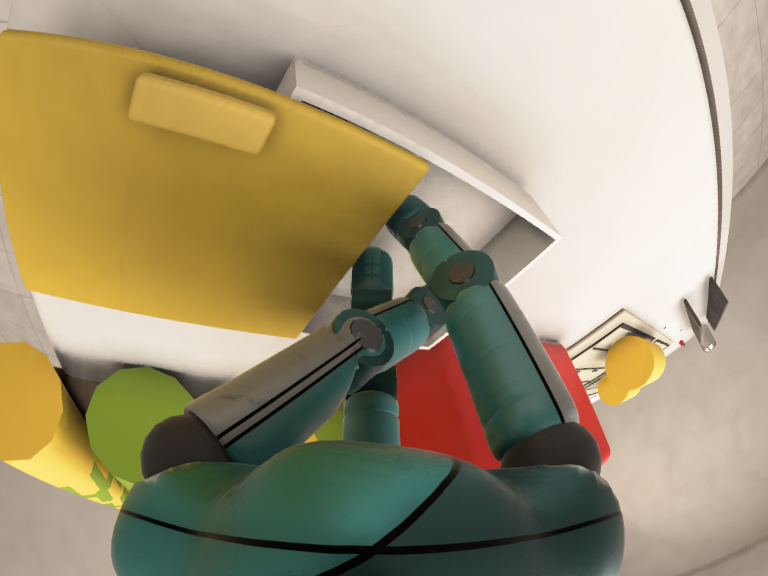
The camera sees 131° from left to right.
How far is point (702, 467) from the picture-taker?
1564 mm

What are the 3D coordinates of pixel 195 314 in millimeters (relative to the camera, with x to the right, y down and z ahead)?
(-78, 11, 124)

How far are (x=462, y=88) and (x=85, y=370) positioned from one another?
1.156 ft

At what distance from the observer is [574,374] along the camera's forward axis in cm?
37.2

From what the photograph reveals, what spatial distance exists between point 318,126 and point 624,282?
0.393 metres

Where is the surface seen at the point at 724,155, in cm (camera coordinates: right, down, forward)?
(31.2, -12.1, 17.6)

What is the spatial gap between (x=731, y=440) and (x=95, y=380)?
3440 millimetres

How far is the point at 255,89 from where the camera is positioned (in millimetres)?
66

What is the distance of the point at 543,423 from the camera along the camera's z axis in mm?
52

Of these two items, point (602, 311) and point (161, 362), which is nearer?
point (161, 362)

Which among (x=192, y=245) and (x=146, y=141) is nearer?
(x=146, y=141)

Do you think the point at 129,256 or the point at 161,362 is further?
the point at 161,362

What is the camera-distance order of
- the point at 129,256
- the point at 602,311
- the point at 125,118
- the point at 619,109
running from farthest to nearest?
the point at 602,311, the point at 619,109, the point at 129,256, the point at 125,118

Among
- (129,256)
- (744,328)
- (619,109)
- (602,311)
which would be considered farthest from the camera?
(744,328)

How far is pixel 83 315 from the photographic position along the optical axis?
163 mm

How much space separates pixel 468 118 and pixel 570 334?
38.2 centimetres

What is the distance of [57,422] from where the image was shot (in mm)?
149

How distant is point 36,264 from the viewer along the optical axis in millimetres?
77

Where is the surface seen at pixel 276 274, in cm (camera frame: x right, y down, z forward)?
(-3.9, -0.5, 11.8)

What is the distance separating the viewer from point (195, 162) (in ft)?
0.247

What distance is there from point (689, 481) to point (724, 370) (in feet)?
3.151

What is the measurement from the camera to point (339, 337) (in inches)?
3.18

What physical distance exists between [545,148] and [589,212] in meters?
0.084
